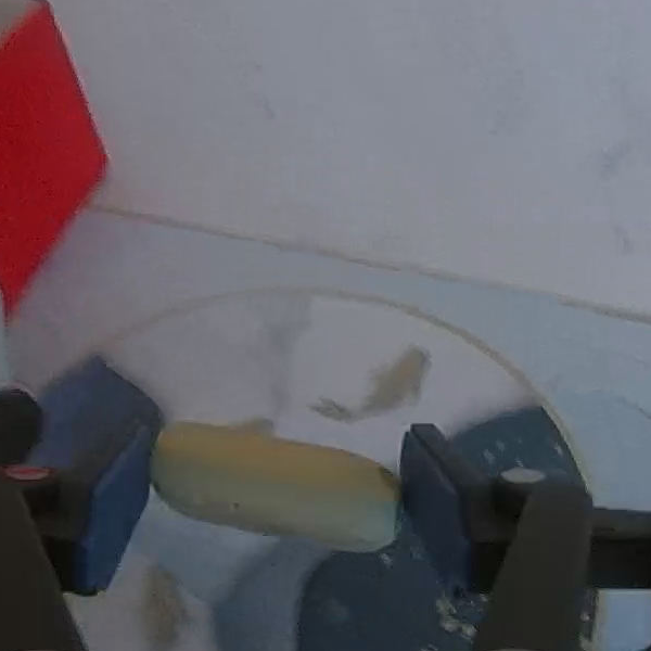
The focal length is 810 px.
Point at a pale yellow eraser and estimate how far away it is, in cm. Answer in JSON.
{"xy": [240, 479], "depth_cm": 13.7}
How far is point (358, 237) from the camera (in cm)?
38.1
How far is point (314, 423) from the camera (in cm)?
31.5
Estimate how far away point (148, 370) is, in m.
0.346
